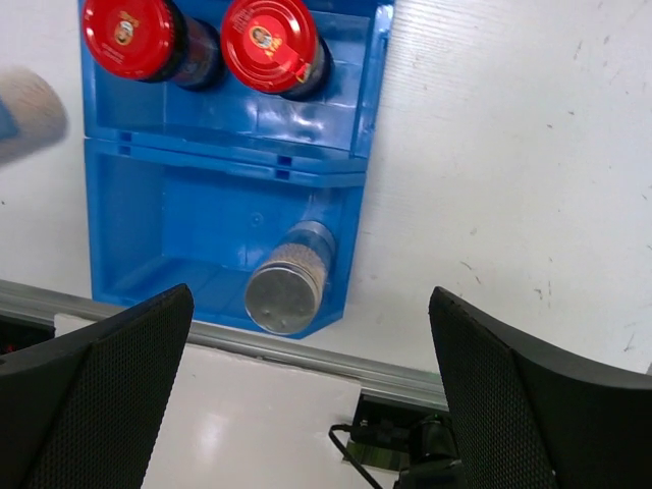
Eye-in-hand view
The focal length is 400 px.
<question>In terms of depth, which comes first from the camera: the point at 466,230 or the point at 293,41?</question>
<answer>point at 293,41</answer>
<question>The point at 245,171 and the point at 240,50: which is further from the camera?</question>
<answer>point at 245,171</answer>
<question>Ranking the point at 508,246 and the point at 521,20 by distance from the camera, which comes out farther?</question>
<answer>point at 508,246</answer>
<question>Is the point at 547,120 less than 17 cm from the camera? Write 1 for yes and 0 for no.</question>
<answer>0</answer>
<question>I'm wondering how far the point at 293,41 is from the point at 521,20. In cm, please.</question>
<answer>23.7</answer>
